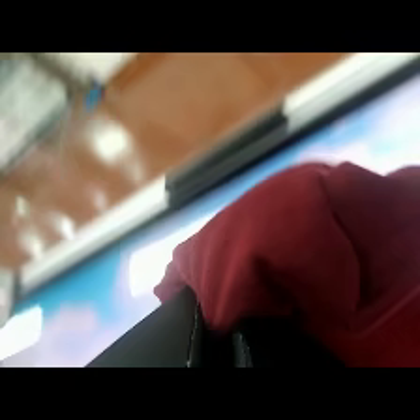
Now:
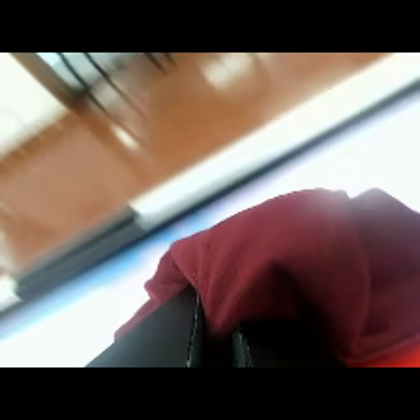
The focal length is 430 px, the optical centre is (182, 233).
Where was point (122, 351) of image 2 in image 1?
on the gripper
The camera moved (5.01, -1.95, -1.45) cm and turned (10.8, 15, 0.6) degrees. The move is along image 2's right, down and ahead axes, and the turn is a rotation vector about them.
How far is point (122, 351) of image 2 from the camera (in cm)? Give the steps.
In image 1: it moves with the camera, so can't triangulate
Depth by eye ≈ 10.9 cm
